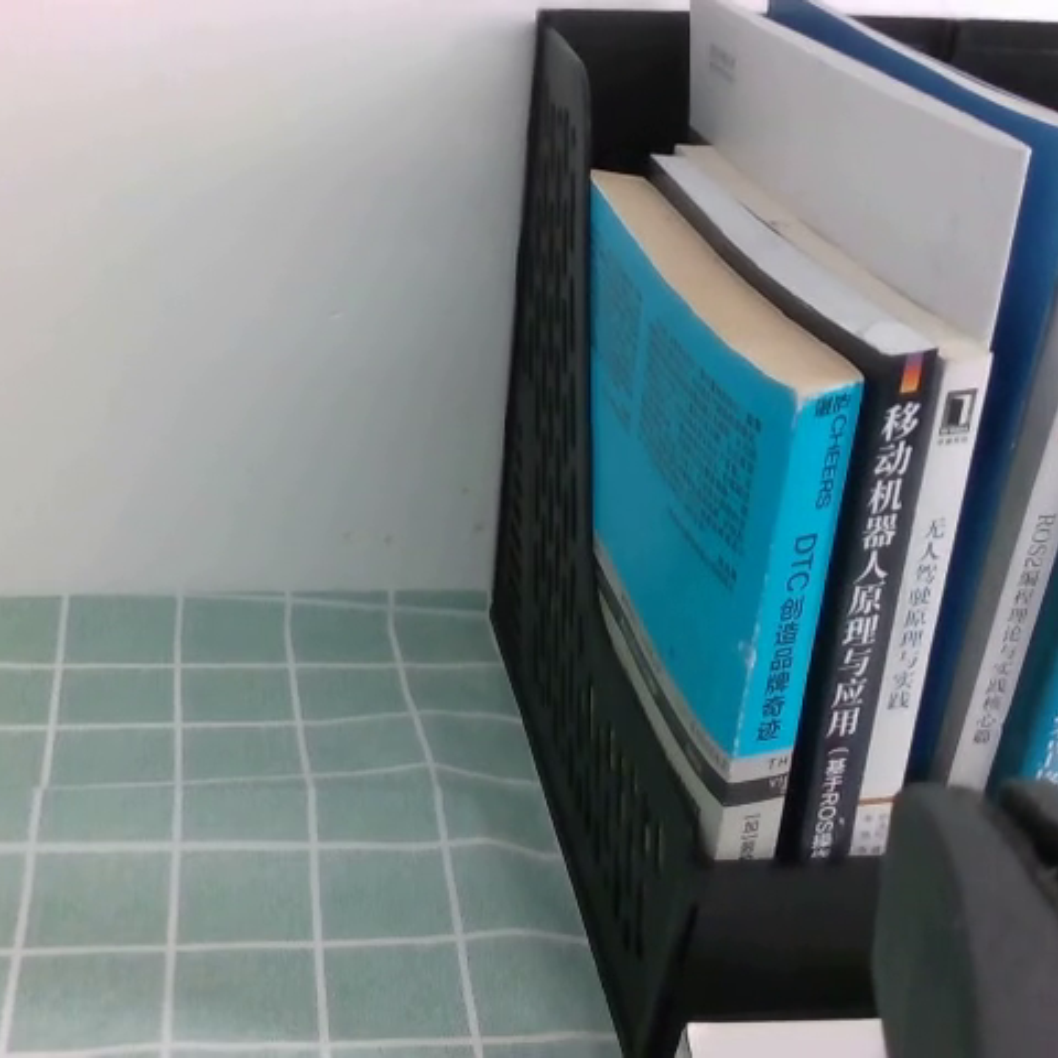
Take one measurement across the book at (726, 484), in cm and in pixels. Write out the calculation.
Real span: about 17.7 cm
Endpoints: (726, 263), (726, 856)
Apparent span = 856 - 263 = 593 px
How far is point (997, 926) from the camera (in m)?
0.088
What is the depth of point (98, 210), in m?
0.564
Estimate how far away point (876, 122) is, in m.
0.374
